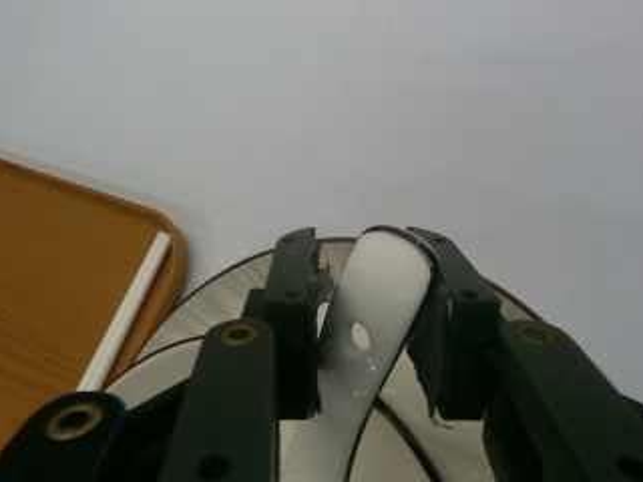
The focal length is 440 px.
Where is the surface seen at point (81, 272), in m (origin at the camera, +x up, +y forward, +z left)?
(-0.017, 0.241, 0.132)

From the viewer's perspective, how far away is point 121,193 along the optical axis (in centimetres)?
25.8

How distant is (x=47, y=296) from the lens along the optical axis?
244mm

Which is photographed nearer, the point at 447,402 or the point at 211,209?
the point at 447,402

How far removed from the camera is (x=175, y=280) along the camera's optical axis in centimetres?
21.0

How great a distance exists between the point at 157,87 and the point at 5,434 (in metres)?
0.214

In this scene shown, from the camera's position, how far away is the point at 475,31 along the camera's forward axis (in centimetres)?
20.2

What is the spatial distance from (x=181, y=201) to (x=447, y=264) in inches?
7.14

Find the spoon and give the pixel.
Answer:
[362,332]

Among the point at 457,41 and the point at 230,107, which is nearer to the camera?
the point at 457,41

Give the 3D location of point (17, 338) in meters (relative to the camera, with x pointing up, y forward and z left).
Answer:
(-0.054, 0.241, 0.168)

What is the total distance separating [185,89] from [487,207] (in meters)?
0.198

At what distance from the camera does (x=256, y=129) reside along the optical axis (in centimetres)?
23.4

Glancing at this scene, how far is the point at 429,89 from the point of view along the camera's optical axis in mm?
201

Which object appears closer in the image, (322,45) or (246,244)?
(246,244)

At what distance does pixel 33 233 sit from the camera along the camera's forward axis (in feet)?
0.890

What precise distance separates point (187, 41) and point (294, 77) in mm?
101

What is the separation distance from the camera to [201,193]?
23.2 centimetres
